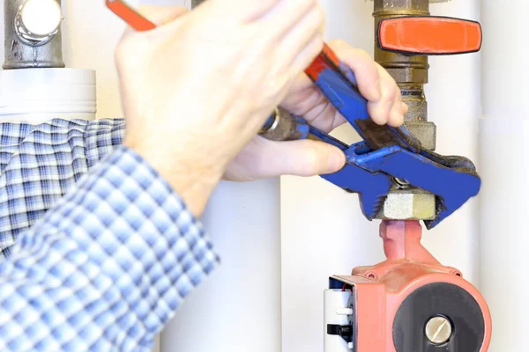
Along the camera's viewing axis, the spot at column 132, row 184 is seven hundred seventeen millimetres out.
Of the blue adjustable pliers and the spot at column 511, row 33, the more distant from the viewpoint is the spot at column 511, row 33.
Measured from the camera, the hexagonal nut seen at column 408, row 206 is nine hundred fifty millimetres away.
Measured in 3D, the distance from the hexagonal nut seen at column 408, row 206 to the spot at column 132, row 184 is three hundred fifteen millimetres.
From the lens, the red valve handle seen at column 429, row 35 is about nine hundred thirty-two millimetres away.
